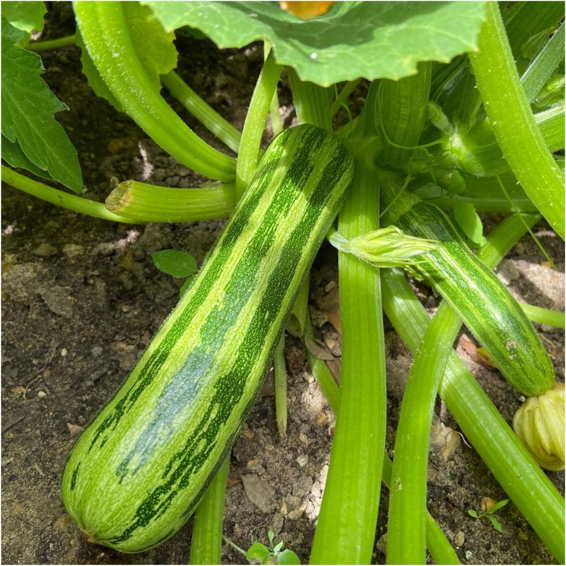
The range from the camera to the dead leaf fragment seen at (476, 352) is 601 mm.
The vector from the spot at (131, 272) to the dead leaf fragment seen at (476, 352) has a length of 238 mm.
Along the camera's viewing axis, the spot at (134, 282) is 595 mm out.
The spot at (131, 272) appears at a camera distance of 598 mm.
